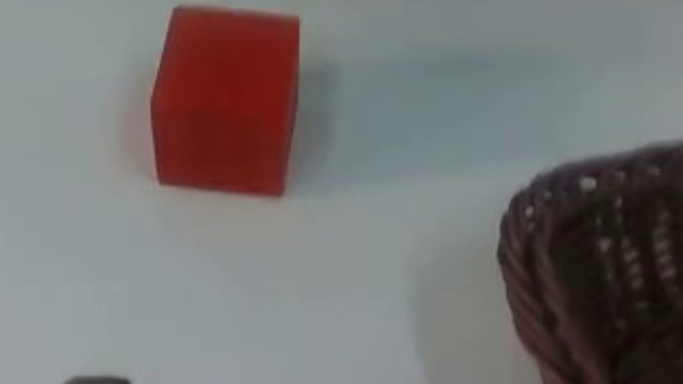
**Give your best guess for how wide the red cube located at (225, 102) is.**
5 centimetres

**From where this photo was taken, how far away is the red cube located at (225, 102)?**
46 centimetres

